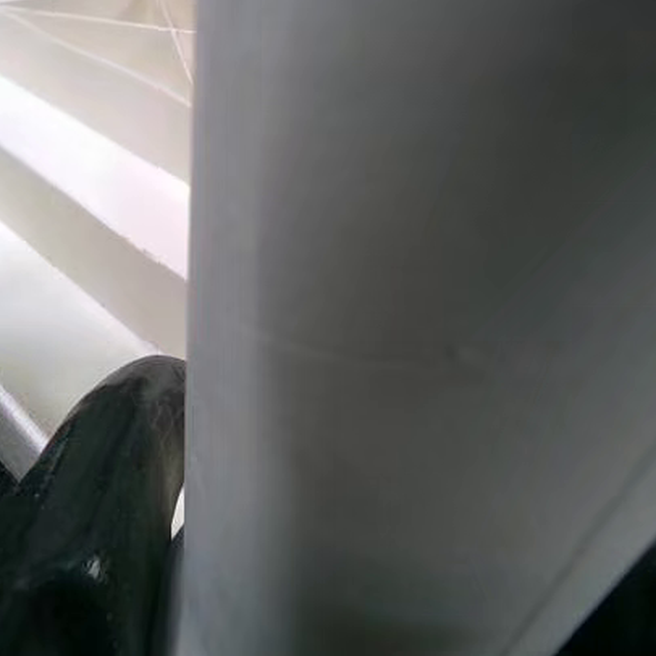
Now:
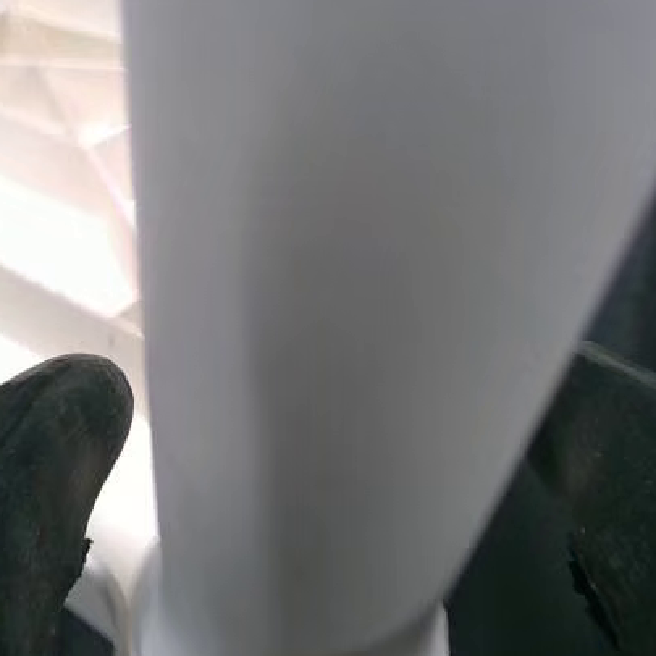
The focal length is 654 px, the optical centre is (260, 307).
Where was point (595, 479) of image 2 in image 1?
on the gripper
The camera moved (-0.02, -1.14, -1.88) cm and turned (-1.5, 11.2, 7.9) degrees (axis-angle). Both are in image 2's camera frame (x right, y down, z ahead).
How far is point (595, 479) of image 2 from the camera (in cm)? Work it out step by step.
Match in image 1: it moves with the camera, so can't triangulate
Estimated depth ≈ 7.4 cm
